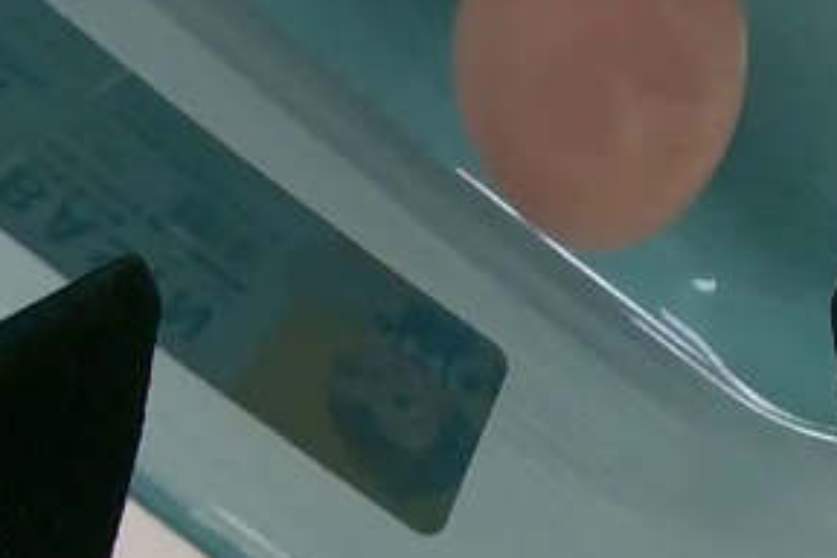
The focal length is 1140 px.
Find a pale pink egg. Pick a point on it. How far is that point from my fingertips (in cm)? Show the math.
Where the fingertips would meet: pixel (483, 339), depth ≈ 14.9 cm
Pale pink egg: pixel (600, 65), depth ≈ 17.2 cm
Ahead = object depth - fingertip depth = 17.2 - 14.9 = 2.3 cm
Right of the fingertips ≈ 1.7 cm
Down from the fingertips ≈ -3.9 cm
Distance = √(ahead² + right² + down²) = √(2.3² + 1.7² + (-3.9)²) = 4.8 cm
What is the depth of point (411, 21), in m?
0.207
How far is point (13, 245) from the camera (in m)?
0.159
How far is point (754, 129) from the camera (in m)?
0.204
